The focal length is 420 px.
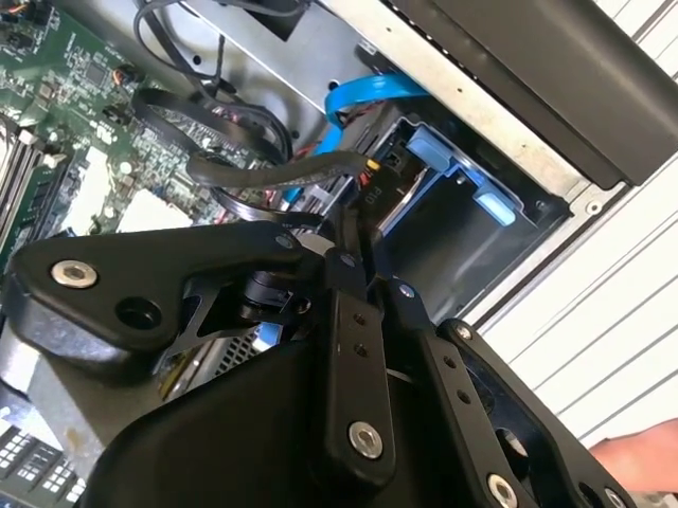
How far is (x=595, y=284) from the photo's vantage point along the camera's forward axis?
0.326 m

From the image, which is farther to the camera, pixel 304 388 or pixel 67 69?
pixel 67 69

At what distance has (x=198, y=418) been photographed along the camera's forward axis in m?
0.064

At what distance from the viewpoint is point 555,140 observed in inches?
5.28

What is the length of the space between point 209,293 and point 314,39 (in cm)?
14.5

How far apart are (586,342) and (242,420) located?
1.185ft

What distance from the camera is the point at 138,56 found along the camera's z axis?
11.23 inches

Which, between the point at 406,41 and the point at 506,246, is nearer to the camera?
the point at 406,41

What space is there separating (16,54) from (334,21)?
24.0 cm

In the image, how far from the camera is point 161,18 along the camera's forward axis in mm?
275

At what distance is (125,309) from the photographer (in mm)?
72

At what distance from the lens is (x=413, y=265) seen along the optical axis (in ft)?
0.746

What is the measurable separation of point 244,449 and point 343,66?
0.176 meters

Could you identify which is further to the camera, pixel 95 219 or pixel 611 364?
pixel 611 364

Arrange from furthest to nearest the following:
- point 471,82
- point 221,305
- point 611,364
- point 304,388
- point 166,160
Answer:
point 611,364 > point 166,160 > point 471,82 > point 221,305 > point 304,388

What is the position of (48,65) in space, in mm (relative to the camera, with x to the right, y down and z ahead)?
(-198, -128, 284)

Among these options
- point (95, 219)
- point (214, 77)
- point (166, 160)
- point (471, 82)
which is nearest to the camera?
point (471, 82)

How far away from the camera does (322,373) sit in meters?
0.079

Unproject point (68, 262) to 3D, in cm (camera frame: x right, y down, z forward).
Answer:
(-4.7, 0.2, 7.2)

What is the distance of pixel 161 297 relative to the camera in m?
0.076

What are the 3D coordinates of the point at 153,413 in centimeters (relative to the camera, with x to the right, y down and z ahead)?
(-2.8, 2.4, 6.3)

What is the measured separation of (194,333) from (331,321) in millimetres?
32
